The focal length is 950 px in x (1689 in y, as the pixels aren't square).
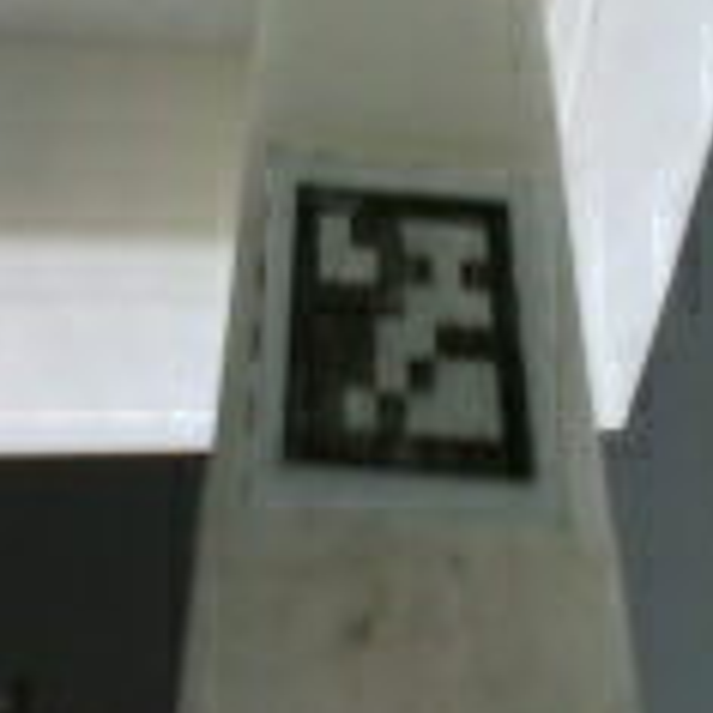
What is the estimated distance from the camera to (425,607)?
7.0 centimetres

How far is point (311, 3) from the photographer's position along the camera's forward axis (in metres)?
0.102

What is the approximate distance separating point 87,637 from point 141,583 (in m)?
0.018

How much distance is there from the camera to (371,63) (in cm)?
9.8

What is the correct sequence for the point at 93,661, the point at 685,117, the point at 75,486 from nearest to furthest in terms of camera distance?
the point at 685,117
the point at 75,486
the point at 93,661

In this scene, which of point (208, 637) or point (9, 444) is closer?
point (208, 637)

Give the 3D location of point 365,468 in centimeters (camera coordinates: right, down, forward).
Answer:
(0.1, 0.5, 7.5)

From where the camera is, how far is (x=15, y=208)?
0.445 ft

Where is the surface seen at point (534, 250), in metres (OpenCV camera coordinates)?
(0.017, -0.006, 0.088)

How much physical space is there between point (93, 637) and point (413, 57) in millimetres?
156

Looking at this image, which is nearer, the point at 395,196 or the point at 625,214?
the point at 395,196

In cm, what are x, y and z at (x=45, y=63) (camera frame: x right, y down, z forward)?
(-4.8, -2.5, 14.7)

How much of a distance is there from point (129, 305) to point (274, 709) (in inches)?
3.19

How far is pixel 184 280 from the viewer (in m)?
0.139

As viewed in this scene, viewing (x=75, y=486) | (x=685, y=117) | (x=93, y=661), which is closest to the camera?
(x=685, y=117)

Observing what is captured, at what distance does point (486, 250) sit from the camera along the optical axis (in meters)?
0.088

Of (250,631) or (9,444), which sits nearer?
(250,631)

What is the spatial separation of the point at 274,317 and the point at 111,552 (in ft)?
0.470

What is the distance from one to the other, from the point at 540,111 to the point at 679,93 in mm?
42

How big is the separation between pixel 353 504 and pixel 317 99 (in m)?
0.030

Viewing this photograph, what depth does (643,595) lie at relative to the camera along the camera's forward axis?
0.240 metres

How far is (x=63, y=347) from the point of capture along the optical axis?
14.2 cm

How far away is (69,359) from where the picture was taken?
0.470 ft
